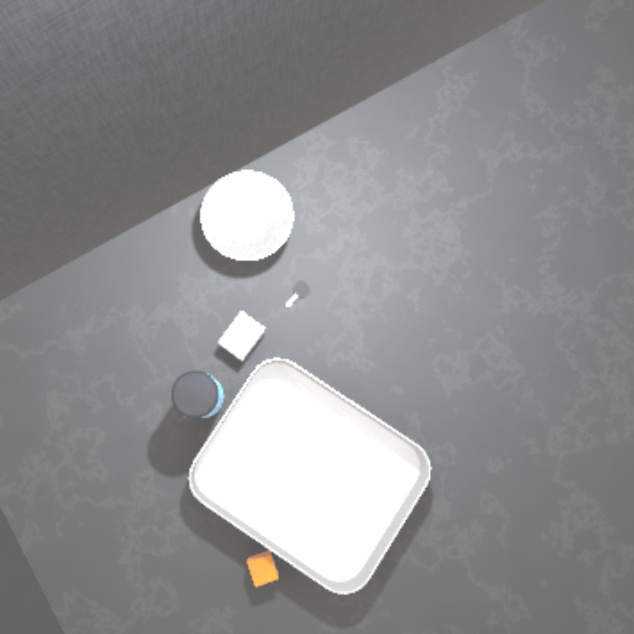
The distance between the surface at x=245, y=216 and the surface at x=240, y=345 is 21.5 cm.
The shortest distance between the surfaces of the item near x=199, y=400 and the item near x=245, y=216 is 17.8 cm.
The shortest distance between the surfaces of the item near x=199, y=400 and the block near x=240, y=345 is 4.7 cm.
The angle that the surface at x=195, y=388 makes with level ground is 0°.
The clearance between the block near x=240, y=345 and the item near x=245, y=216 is 7.7 cm.
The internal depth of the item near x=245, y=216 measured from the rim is 5.6 cm.
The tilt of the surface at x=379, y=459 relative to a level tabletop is 0°.
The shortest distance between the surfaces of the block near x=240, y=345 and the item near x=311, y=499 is 2.5 cm.
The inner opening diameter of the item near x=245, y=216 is 13.9 cm.
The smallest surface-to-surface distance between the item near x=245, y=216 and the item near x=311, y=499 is 15.2 cm.
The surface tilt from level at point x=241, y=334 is 0°.
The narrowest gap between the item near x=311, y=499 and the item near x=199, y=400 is 1.4 cm.
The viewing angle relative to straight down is 10°.
